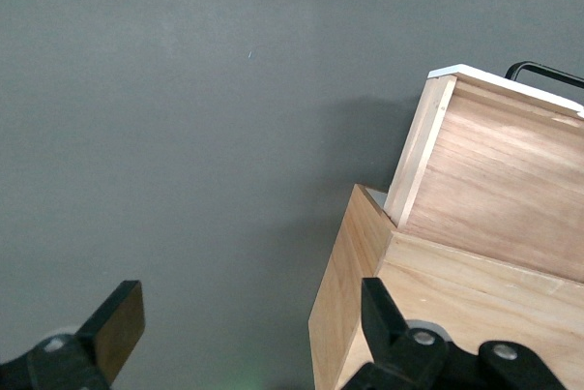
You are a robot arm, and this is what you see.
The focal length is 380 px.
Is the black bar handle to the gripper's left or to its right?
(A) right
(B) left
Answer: A
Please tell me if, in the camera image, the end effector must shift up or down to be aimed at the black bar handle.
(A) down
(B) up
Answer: B
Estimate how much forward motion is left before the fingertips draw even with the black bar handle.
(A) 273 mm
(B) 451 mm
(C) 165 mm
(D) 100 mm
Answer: A
